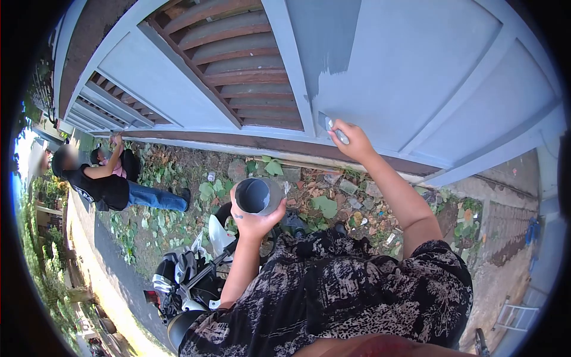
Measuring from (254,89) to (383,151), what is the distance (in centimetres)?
64.7

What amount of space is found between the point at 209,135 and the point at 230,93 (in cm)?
71.9

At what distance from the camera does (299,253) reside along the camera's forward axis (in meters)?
0.41

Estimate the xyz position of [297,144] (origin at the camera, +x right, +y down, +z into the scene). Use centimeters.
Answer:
(2.4, -19.9, 110.8)

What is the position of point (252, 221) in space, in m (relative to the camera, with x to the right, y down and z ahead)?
(-0.083, 0.091, 0.356)

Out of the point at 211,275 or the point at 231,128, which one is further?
the point at 231,128

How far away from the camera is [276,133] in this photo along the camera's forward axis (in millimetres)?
934

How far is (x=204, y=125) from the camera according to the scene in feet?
3.32

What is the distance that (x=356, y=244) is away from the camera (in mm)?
415

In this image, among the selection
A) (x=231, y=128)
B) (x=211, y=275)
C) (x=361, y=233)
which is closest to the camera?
(x=211, y=275)

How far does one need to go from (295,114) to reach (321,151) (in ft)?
1.41

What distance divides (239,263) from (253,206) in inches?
6.49

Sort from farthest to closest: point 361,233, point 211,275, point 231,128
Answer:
point 361,233, point 231,128, point 211,275

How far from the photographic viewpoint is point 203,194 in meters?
1.65

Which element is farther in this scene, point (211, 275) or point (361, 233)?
point (361, 233)

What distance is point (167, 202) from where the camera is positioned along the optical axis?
1.41 meters

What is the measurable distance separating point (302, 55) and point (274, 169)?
1.04 meters

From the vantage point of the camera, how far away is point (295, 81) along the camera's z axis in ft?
1.58

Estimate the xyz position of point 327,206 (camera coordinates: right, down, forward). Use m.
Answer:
(0.261, 0.232, 1.397)

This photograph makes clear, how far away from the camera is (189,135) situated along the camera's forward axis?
139.8 cm

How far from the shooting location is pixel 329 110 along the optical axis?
0.61m

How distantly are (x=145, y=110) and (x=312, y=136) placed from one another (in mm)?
1166
